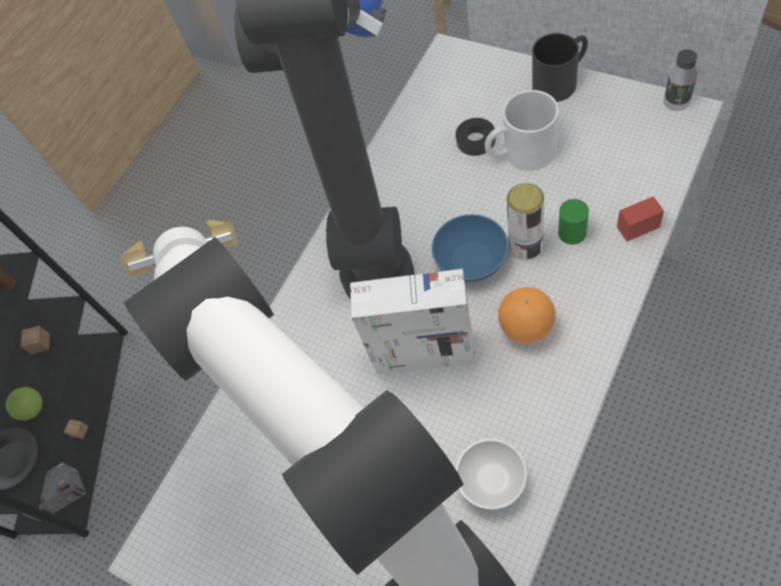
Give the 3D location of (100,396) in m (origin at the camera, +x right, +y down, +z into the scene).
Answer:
(-0.772, 0.275, 2.060)

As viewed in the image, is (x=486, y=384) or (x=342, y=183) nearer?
(x=342, y=183)

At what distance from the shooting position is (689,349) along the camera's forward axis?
1.871m

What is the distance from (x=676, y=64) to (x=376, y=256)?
0.579 meters

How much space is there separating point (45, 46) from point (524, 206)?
1.526 metres

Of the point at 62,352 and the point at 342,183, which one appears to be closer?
the point at 342,183

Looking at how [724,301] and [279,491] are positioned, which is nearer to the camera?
[279,491]

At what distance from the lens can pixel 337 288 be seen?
123.0 centimetres

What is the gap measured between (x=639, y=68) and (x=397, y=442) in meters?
1.154

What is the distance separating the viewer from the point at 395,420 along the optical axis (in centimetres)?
62.4

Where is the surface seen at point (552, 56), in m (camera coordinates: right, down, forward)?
(0.282, -0.410, 1.346)

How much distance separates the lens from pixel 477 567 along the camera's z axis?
823 millimetres

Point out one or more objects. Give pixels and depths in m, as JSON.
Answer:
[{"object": "mug", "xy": [528, 118], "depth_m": 1.290}, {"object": "bottle", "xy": [681, 81], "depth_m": 1.230}]

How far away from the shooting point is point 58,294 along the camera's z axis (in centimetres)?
225.4

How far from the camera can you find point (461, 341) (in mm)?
1063

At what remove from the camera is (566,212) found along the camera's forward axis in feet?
3.799

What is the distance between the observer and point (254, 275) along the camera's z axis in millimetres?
2177

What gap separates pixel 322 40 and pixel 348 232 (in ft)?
1.025
